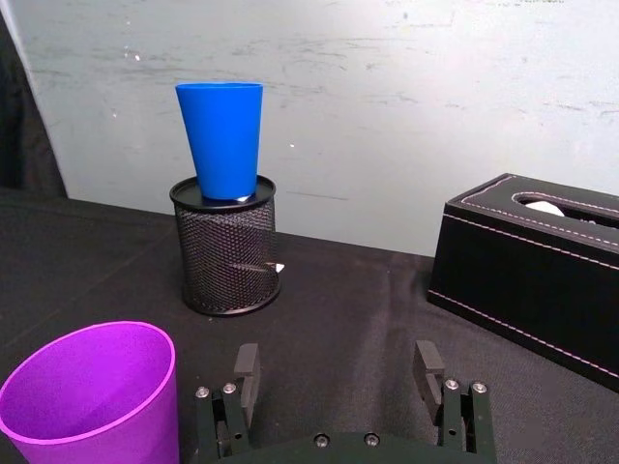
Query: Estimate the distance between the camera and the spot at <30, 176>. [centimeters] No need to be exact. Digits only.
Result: 87
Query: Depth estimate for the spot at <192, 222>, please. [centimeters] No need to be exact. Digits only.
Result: 28
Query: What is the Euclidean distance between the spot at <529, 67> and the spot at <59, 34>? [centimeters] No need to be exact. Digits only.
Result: 87
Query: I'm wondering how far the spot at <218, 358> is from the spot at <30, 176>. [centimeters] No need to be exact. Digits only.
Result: 86
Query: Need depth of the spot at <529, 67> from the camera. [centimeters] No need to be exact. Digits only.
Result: 53
